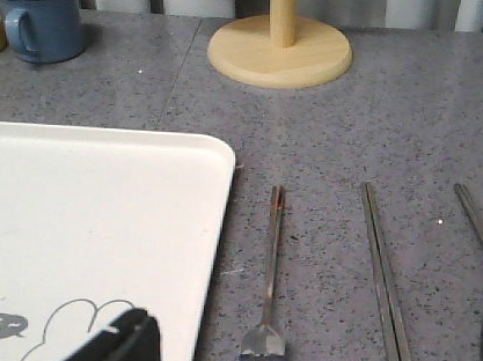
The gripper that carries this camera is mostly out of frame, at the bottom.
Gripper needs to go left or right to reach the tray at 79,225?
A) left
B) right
A

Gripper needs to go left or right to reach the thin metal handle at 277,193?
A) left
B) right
A

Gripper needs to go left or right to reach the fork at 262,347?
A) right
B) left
B

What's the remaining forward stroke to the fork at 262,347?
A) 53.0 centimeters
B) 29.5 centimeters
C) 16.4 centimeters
C

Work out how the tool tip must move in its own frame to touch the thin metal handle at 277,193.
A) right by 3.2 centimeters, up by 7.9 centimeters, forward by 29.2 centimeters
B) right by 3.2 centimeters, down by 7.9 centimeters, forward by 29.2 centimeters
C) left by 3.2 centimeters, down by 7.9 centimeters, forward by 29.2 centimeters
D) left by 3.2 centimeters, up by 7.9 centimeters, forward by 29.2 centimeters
C

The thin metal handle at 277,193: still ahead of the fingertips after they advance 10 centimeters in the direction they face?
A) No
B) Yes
B

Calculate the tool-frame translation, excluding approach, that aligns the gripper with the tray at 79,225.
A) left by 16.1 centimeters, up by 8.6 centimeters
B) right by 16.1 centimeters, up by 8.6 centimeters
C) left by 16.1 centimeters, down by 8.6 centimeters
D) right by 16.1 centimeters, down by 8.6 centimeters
C

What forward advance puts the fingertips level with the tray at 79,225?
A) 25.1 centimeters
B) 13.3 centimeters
A

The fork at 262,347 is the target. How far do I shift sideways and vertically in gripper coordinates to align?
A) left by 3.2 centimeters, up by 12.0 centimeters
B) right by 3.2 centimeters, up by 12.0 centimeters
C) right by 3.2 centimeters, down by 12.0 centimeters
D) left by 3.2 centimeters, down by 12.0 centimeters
D

